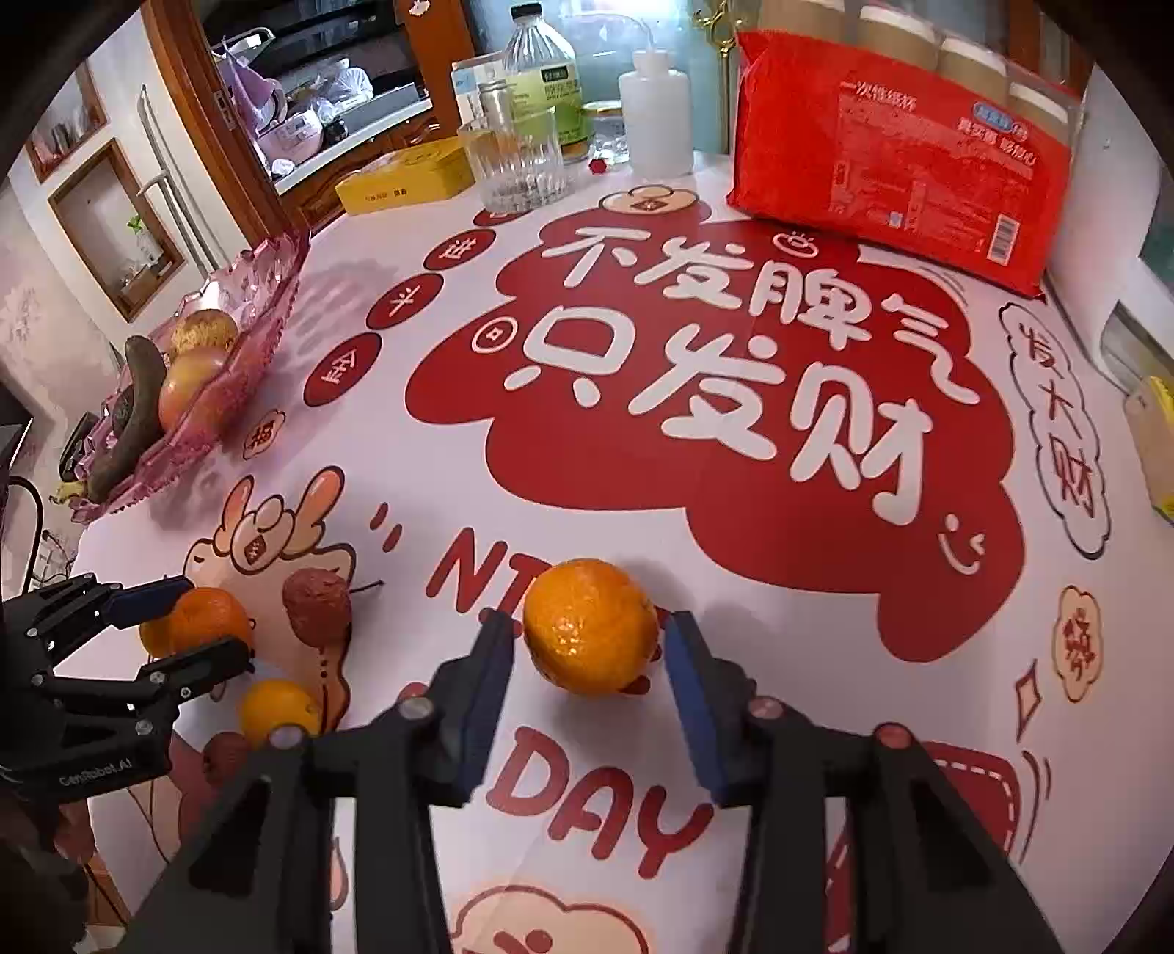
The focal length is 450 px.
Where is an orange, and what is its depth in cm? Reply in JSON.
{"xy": [588, 624], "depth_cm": 11.1}
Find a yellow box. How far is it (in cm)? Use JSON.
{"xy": [430, 170], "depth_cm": 33.9}
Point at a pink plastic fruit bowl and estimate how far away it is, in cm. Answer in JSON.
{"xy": [254, 289], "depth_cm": 27.8}
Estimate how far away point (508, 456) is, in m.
0.190
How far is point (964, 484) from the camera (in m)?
0.151
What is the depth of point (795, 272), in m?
0.232
